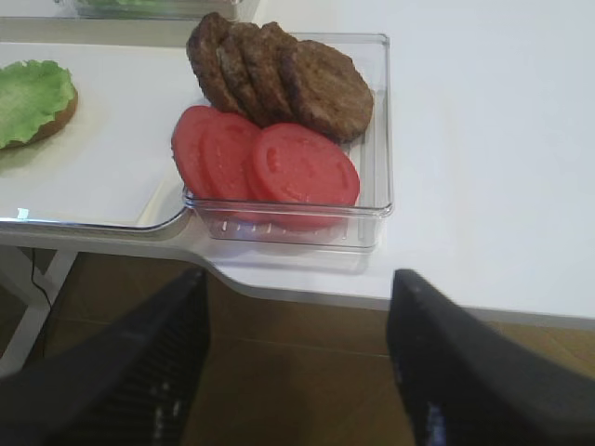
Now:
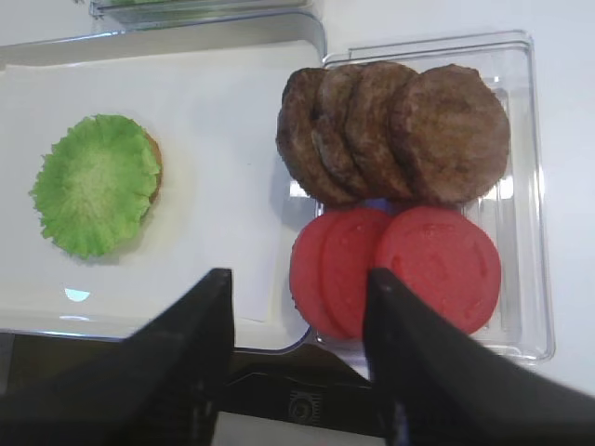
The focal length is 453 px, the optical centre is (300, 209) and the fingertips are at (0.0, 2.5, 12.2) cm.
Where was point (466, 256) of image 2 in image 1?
[331, 168]
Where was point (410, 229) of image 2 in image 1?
[286, 135]
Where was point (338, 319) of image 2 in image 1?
[214, 180]
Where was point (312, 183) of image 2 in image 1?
[210, 79]
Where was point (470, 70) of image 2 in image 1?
[346, 56]
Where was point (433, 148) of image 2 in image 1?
[312, 84]
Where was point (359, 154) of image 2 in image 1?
[252, 64]
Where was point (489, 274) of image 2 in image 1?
[350, 186]
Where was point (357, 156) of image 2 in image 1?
[250, 66]
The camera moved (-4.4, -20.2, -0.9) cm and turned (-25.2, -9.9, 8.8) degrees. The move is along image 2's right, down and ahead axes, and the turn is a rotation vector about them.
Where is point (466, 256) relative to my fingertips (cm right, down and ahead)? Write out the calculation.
In image 1: (331, 168)
Lens distortion: small
With the camera's turn undone = (331, 168) rotated by (25.2, 9.9, -8.8) degrees = (398, -73)
Disparity in y = -73 − 256 = -329 px
Pixels from centre = -73 − 209 = -282 px
Depth = (focal length × move down − pixels from centre × move ahead) ÷ disparity = (453 × (-20.2) − (-282) × (-0.9)) ÷ (-329) = (-9150.6 − 253.8) ÷ (-329) = -9404.4 ÷ (-329) = 28.6 cm
Right of the camera = (x − centre x) × depth ÷ focal length = (466 − 300) × 28.6 ÷ 453 = 10.5 cm
Down from the camera = (y − centre y) × depth ÷ focal length = (256 − 209) × 28.6 ÷ 453 = 3.0 cm
From the fingertips = (right, down, depth) − fingertips = (10.5, 3.0, 28.6) − (0.0, 2.5, 12.2) = (10.5, 0.5, 16.4) cm
Is that point where the fingertips would close? no
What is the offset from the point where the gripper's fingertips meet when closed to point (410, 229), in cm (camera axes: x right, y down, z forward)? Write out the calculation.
In image 1: (286, 135)
Lens distortion: small
With the camera's turn undone = (286, 135) rotated by (25.2, 9.9, -8.8) degrees = (340, -106)
Disparity in y = -106 − 229 = -335 px
Pixels from centre = -106 − 209 = -315 px
Depth = (focal length × move down − pixels from centre × move ahead) ÷ disparity = (453 × (-20.2) − (-315) × (-0.9)) ÷ (-335) = (-9150.6 − 283.5) ÷ (-335) = -9434.1 ÷ (-335) = 28.2 cm
Right of the camera = (x − centre x) × depth ÷ focal length = (410 − 300) × 28.2 ÷ 453 = 6.8 cm
Down from the camera = (y − centre y) × depth ÷ focal length = (229 − 209) × 28.2 ÷ 453 = 1.2 cm
From the fingertips = (right, down, depth) − fingertips = (6.8, 1.2, 28.2) − (0.0, 2.5, 12.2) = (6.8, -1.3, 16.0) cm
Is that point where the fingertips would close? no
